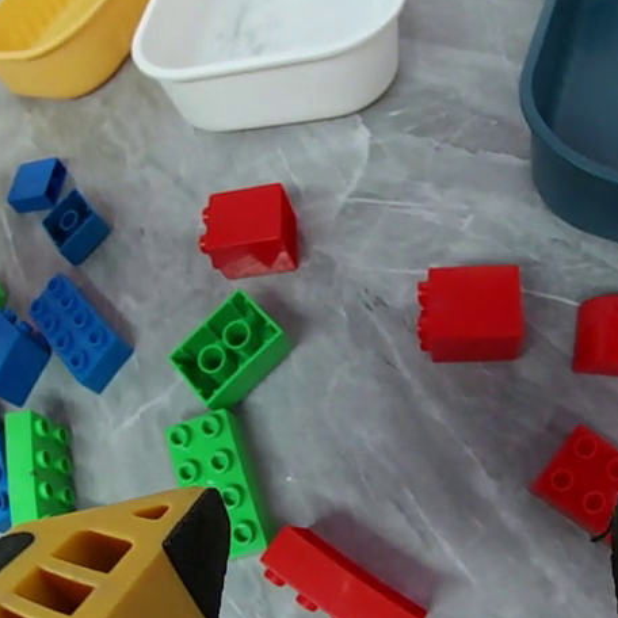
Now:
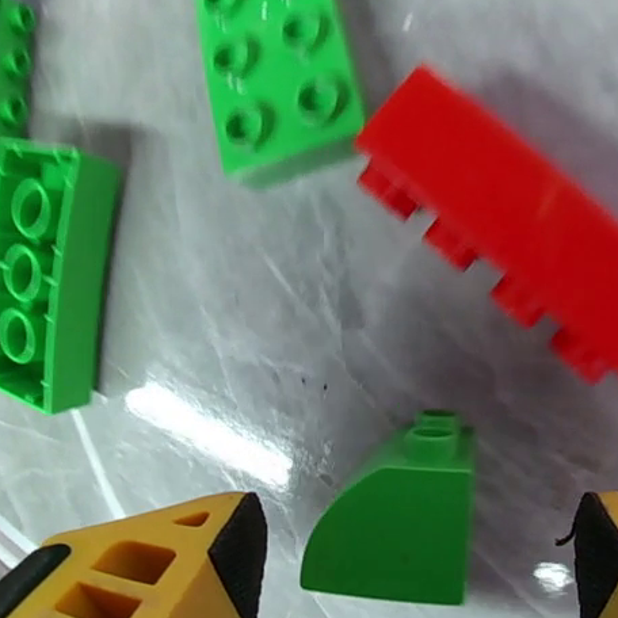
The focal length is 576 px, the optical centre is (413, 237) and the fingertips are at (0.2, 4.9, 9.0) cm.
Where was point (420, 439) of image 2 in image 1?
out of view
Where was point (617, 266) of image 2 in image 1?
[380, 612]
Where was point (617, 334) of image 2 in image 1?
out of view
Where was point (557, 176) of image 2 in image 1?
[348, 577]
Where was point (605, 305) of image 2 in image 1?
out of view
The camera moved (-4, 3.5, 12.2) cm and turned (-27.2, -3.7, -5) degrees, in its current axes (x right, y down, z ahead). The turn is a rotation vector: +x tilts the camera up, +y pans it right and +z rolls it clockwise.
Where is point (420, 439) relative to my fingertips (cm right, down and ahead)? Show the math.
In image 1: out of view, so can't triangulate
Depth by eye ≈ 9.7 cm
Right of the camera ≈ 0.1 cm
Down from the camera ≈ 3.6 cm
Offset = (right, down, depth) - fingertips = (0.1, 3.6, 9.7) - (0.2, 4.9, 9.0) = (-0.1, -1.3, 0.7) cm
Would closing now pinch that exact spot? maybe
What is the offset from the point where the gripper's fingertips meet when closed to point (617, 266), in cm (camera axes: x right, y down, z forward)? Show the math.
In image 1: (380, 612)
Lens distortion: too large to triangulate
Depth by eye ≈ 9.0 cm
Right of the camera ≈ 3.4 cm
Down from the camera ≈ 0.5 cm
Offset = (right, down, depth) - fingertips = (3.4, 0.5, 9.0) - (0.2, 4.9, 9.0) = (3.2, -4.4, 0.0) cm
Would closing now pinch that exact spot? no
